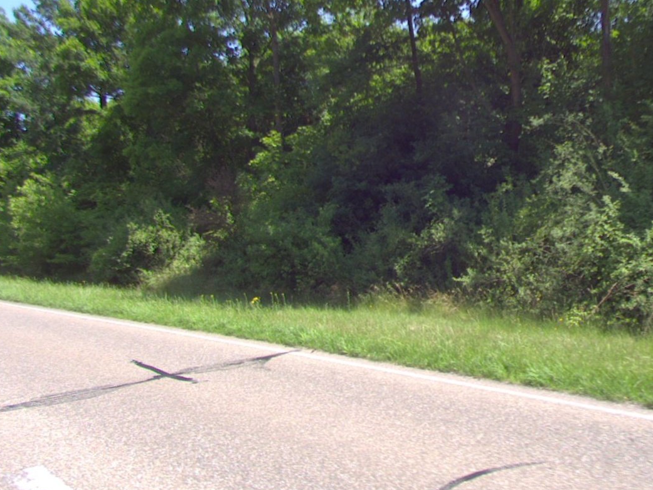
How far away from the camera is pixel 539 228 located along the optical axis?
1114cm

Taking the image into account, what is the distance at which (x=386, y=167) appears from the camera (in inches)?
671

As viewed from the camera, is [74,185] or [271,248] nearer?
[271,248]

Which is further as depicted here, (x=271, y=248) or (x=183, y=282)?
(x=183, y=282)

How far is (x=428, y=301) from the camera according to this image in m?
11.7

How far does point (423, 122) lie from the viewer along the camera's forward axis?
16184 millimetres

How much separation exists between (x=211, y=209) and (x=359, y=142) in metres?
6.71

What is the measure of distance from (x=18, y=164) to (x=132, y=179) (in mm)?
13825

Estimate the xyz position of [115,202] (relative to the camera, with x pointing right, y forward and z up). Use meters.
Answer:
(-8.21, 26.15, 1.67)

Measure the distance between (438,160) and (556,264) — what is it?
4397 millimetres

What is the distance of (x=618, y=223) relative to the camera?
978 cm

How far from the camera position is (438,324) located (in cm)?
964

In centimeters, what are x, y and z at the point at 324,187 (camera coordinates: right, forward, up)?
(-1, 1709, 152)

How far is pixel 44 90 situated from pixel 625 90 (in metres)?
32.1

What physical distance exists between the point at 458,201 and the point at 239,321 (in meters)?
6.43

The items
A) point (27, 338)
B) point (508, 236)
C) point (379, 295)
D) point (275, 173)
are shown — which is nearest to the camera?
point (27, 338)

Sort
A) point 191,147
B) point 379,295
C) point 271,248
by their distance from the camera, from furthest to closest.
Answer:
point 191,147 → point 271,248 → point 379,295

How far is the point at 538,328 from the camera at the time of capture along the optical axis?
9172 millimetres

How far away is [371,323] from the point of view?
10.1m

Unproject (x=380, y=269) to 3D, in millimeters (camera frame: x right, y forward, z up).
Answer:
(1208, 13726, -519)

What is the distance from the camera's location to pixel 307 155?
64.4ft

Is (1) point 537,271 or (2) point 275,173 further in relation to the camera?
(2) point 275,173

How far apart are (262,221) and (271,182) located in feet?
10.7
